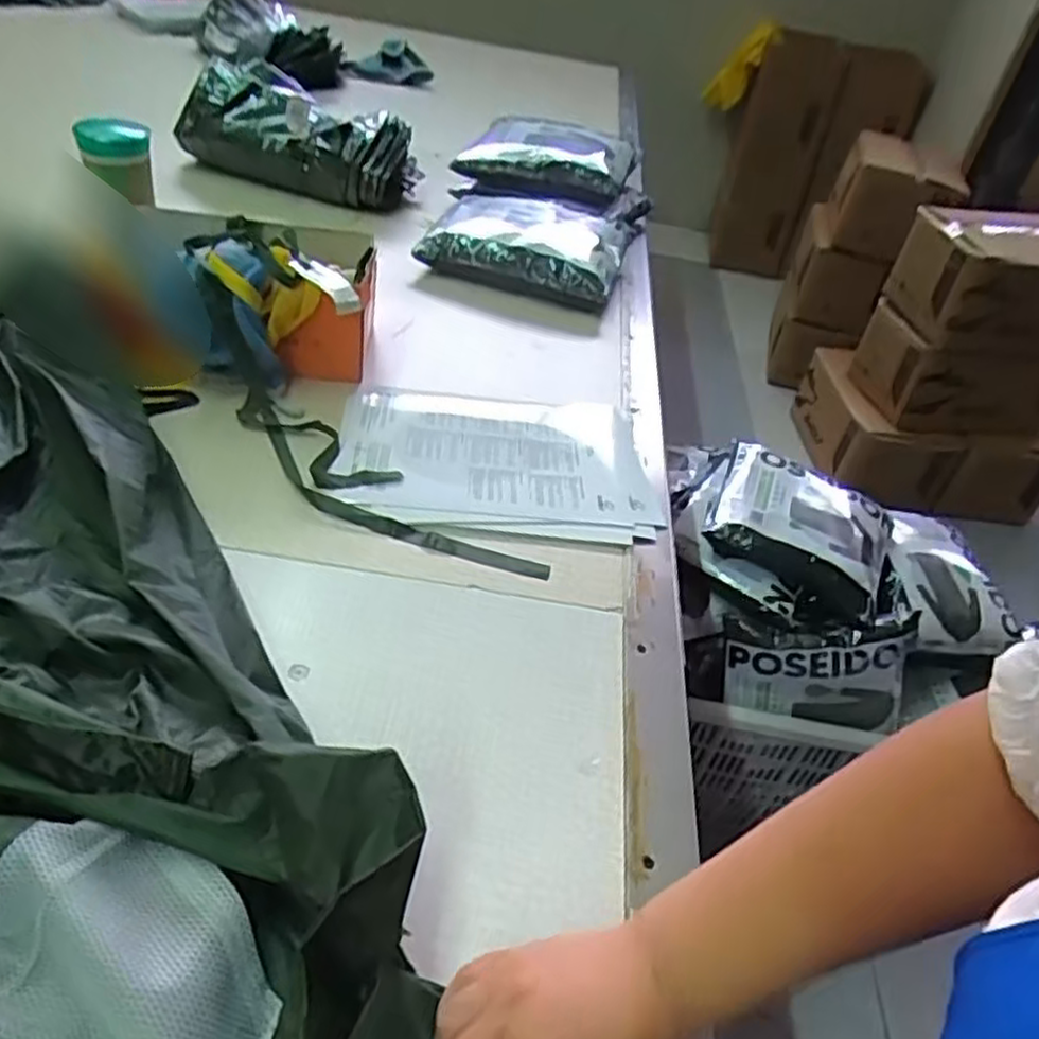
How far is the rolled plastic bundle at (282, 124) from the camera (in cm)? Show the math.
Edge pixels: (189, 93), (413, 186)
True span ≈ 37.5 cm
Span in the image = √((413 − 189)² + (186 − 93)²) = 243 px
Focal length ≈ 800 px
Distance = focal length × true span ÷ span in the image = 800 × 37.5 ÷ 243 = 123.5 cm
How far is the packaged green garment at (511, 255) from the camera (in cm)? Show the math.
Edge pixels: (427, 230), (618, 278)
True span ≈ 29.0 cm
Span in the image = √((618 − 427)² + (278 − 230)²) = 197 px
Distance = focal length × true span ÷ span in the image = 800 × 29.0 ÷ 197 = 117.8 cm
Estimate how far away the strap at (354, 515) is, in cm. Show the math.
Edge pixels: (248, 390), (546, 580)
True span ≈ 33.0 cm
Span in the image = √((546 − 248)² + (580 − 390)²) = 353 px
Distance = focal length × true span ÷ span in the image = 800 × 33.0 ÷ 353 = 74.8 cm
